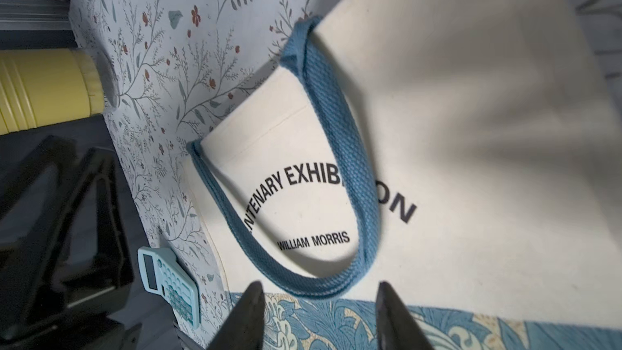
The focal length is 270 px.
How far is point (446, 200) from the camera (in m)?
0.136
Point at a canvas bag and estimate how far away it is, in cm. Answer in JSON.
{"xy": [527, 228], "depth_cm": 12.2}
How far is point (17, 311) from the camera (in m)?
0.107
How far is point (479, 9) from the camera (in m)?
0.111
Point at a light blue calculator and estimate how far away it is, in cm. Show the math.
Position in the image: (166, 281)
Edges: (142, 246), (197, 325)
Apparent size = sqrt((197 - 142)^2 + (325 - 246)^2) = 96 px
True size ≈ 16.8 cm
Depth = focal length * true size / apparent size = 270 * 16.8 / 96 = 47.2 cm
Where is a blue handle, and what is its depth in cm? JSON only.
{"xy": [302, 60], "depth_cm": 14.8}
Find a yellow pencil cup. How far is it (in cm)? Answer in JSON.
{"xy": [38, 87], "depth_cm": 39.7}
